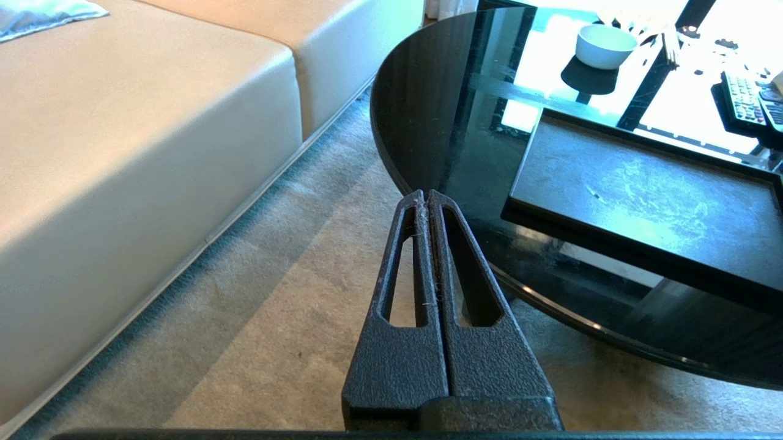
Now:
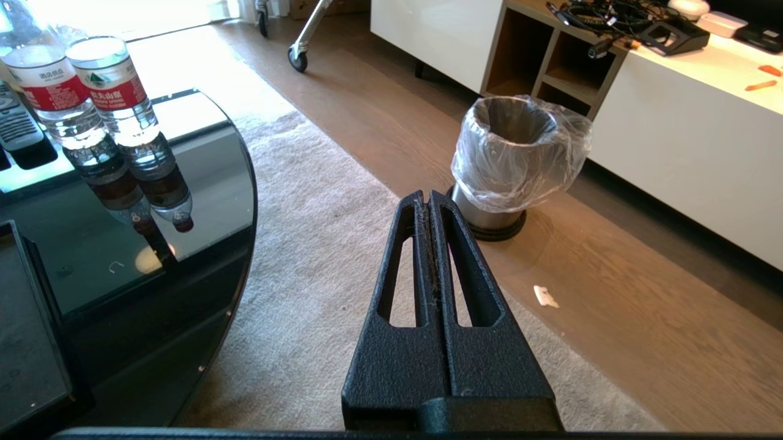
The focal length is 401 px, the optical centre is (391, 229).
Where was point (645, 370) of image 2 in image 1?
out of view
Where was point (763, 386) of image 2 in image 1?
out of view
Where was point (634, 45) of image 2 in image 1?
out of view
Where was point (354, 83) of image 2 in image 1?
hidden
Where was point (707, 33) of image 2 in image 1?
out of view
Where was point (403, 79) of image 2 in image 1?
hidden
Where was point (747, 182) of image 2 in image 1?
out of view
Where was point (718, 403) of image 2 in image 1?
out of view
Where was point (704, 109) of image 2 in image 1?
out of view
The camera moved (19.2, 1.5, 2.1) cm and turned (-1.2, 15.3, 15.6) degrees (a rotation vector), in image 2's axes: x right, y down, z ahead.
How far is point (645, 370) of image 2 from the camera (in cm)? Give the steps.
Same point in image 1: out of view, so can't triangulate
Depth ≈ 85.3 cm
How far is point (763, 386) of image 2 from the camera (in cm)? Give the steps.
Same point in image 1: out of view, so can't triangulate
Depth ≈ 84.6 cm
